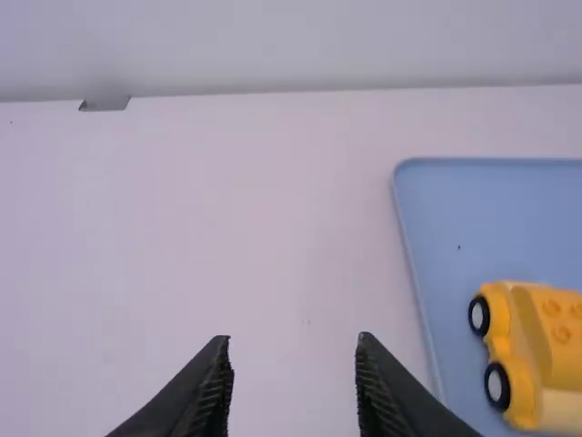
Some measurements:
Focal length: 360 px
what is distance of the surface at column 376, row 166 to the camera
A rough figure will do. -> 391 mm
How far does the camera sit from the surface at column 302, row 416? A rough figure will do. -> 231 mm
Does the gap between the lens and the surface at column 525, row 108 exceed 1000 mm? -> no
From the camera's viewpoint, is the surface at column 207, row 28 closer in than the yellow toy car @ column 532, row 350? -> no
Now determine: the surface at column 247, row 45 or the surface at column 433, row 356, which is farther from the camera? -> the surface at column 247, row 45
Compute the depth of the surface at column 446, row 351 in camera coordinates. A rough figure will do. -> 255 mm
